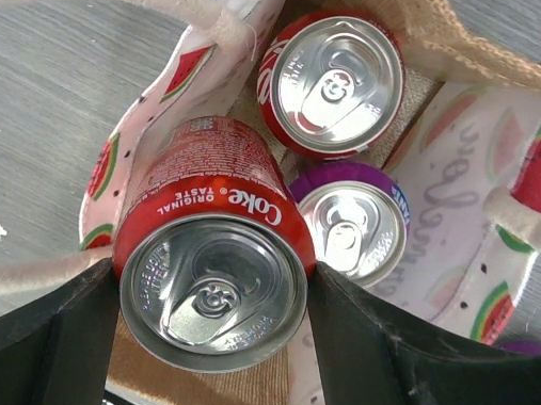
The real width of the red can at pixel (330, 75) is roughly 6.0 cm.
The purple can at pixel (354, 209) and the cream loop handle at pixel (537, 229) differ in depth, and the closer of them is the cream loop handle.
